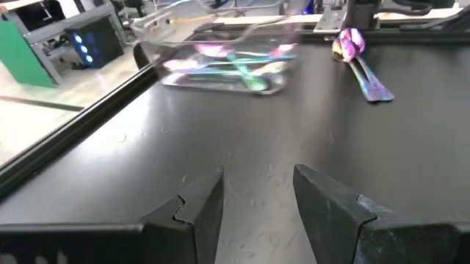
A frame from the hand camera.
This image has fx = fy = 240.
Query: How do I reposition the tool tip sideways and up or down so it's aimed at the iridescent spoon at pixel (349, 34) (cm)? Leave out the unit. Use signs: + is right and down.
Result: (17.5, -7.8)
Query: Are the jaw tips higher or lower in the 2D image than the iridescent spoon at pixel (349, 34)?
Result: lower
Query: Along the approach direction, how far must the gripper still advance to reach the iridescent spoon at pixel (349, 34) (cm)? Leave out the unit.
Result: 32.9
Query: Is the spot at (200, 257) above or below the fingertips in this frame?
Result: below
